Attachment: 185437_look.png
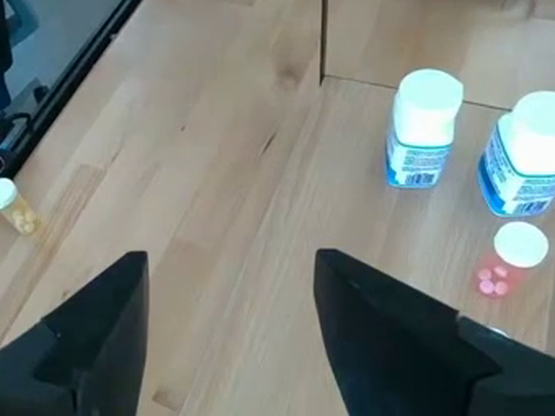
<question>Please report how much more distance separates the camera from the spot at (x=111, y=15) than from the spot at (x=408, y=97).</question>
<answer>Roughly 25.6 cm farther from the camera.</answer>
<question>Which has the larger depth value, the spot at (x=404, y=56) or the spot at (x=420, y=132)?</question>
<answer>I'd go with the spot at (x=404, y=56).</answer>
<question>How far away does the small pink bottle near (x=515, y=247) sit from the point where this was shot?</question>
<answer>Roughly 33.2 cm.</answer>
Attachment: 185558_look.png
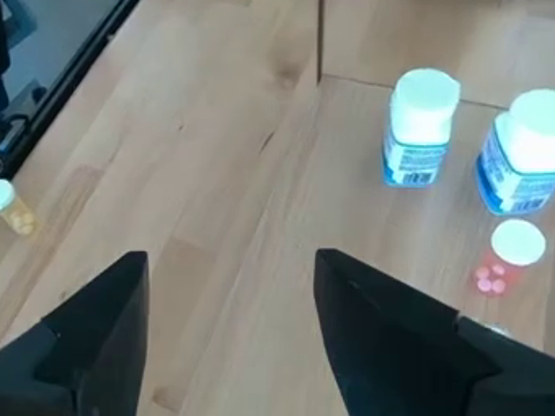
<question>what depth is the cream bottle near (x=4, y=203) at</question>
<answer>About 42.1 cm.</answer>
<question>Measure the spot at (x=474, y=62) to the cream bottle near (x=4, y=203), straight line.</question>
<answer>Somewhere around 46.4 cm.</answer>
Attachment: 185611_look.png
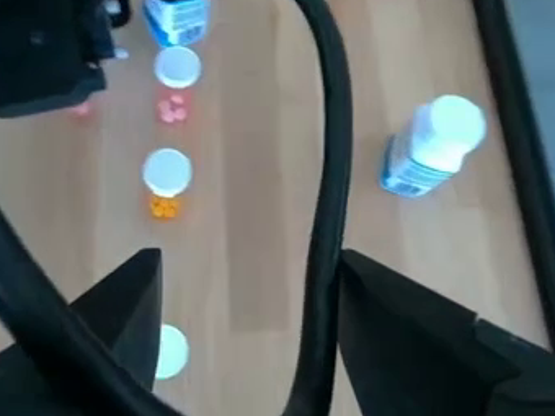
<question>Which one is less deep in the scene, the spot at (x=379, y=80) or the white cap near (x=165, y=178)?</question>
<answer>Going with the white cap near (x=165, y=178).</answer>
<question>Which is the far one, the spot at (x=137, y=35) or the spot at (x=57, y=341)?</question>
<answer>Farther: the spot at (x=137, y=35)</answer>
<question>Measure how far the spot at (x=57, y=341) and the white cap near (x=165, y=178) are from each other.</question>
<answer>Around 23.4 cm, point to point.</answer>
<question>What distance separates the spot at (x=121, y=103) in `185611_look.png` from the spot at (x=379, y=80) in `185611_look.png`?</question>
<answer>Straight line: 23.2 cm.</answer>
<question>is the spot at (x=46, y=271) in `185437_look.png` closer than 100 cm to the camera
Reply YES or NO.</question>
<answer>YES</answer>
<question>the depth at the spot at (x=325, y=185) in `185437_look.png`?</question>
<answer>Maybe 43.1 cm.</answer>
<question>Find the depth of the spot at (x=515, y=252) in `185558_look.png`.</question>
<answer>Around 33.1 cm.</answer>
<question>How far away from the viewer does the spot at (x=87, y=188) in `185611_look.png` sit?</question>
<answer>It's 34.2 cm away.</answer>
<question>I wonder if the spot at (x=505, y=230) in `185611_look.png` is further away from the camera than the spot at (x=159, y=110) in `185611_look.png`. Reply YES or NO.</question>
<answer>YES</answer>
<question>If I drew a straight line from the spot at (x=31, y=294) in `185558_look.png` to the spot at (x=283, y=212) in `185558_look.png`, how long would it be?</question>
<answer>approx 23.1 cm</answer>
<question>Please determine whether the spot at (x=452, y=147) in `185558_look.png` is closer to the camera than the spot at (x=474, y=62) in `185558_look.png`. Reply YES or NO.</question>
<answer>YES</answer>
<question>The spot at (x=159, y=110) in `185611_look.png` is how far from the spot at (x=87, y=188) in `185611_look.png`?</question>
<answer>7.7 cm or so.</answer>
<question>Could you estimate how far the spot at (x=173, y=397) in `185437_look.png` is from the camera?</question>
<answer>Approximately 39.3 cm.</answer>
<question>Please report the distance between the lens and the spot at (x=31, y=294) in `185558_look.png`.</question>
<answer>I'd estimate 43.9 cm.</answer>
